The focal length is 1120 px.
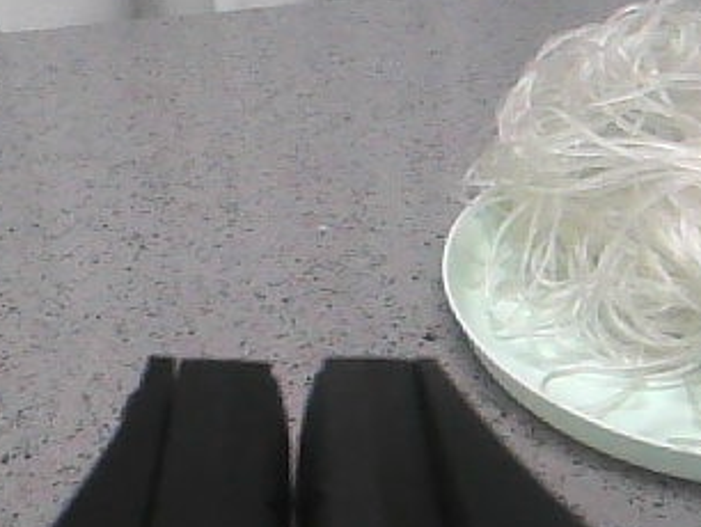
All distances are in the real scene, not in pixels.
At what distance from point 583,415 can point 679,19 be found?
140mm

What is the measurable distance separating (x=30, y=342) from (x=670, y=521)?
8.82 inches

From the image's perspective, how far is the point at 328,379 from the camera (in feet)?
0.371

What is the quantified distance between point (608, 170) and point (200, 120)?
246mm

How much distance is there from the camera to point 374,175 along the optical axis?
1.631ft

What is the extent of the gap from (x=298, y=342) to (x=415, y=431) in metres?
0.297

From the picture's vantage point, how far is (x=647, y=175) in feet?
1.166

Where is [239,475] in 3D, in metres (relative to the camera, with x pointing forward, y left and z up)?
(0.095, 0.009, -0.018)

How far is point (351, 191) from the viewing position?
0.487 m

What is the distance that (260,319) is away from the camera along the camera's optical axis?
41.2 cm

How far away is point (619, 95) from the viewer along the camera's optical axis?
371 millimetres

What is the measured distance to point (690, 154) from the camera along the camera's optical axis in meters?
0.355

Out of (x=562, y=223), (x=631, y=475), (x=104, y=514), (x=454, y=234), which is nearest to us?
(x=104, y=514)

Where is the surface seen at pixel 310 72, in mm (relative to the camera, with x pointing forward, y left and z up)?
(591, 21, 102)

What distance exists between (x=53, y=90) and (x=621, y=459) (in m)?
0.370

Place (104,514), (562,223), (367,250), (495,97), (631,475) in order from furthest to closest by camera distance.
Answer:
(495,97) → (367,250) → (562,223) → (631,475) → (104,514)

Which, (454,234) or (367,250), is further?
(367,250)

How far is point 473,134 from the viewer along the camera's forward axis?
526 mm

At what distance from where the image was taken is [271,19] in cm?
65.5

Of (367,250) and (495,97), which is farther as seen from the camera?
(495,97)

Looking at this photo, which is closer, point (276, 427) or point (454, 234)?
point (276, 427)

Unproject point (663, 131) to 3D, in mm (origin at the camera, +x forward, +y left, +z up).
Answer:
(365, -100, 43)

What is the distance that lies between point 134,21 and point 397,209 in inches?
10.61
